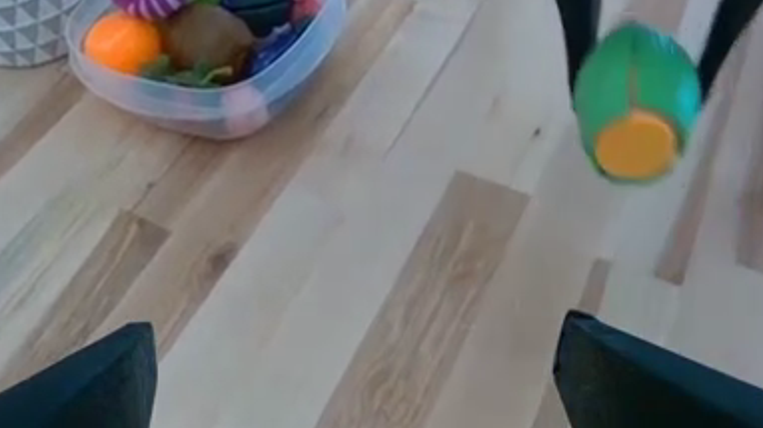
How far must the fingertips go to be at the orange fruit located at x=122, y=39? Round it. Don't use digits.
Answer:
Fourteen inches.
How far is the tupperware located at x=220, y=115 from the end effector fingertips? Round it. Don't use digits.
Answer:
Twelve inches.
